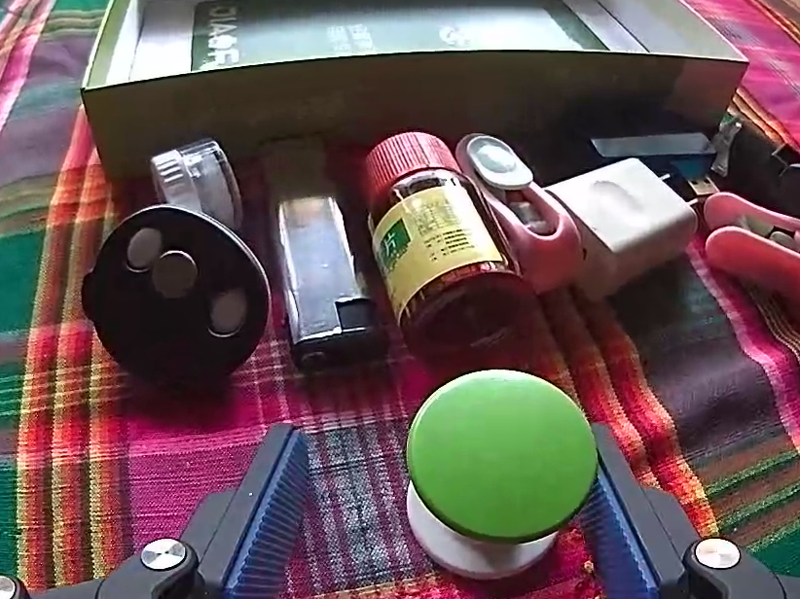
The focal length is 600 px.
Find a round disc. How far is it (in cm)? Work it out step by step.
Pixel: (503, 453)
Edges: (407, 443), (596, 468)
Apparent size = √((596 − 407)² + (468 − 443)²) = 191 px
True size ≈ 3.4 cm
Depth = focal length × true size / apparent size = 600 × 3.4 / 191 = 10.7 cm
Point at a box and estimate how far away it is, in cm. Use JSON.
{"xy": [368, 27], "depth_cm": 24.9}
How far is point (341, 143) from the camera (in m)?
0.188
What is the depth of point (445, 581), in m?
0.112
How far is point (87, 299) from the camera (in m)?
0.128
